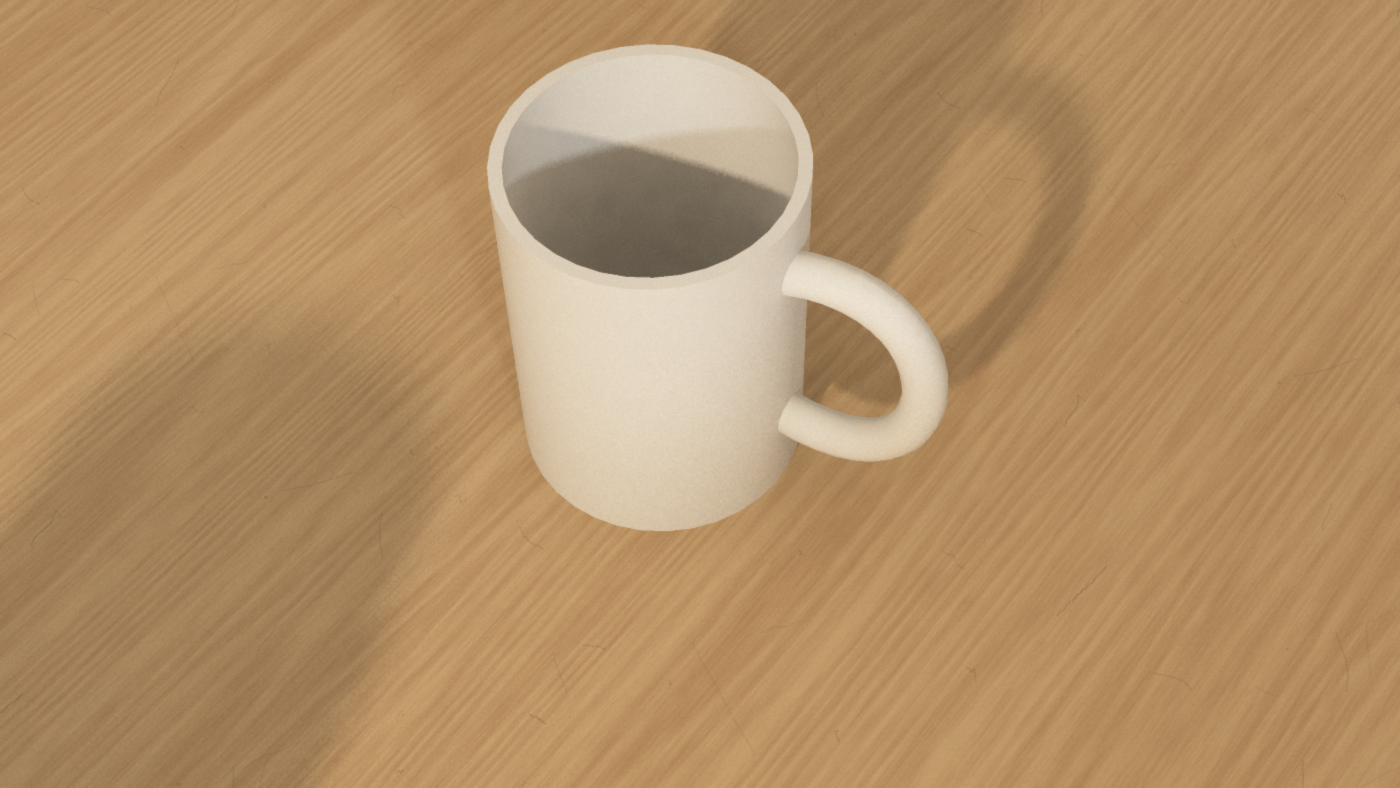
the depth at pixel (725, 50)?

56.6 centimeters

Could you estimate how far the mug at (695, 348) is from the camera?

42.0 centimeters

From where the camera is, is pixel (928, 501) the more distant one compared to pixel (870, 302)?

yes

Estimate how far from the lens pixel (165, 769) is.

44.3 centimeters

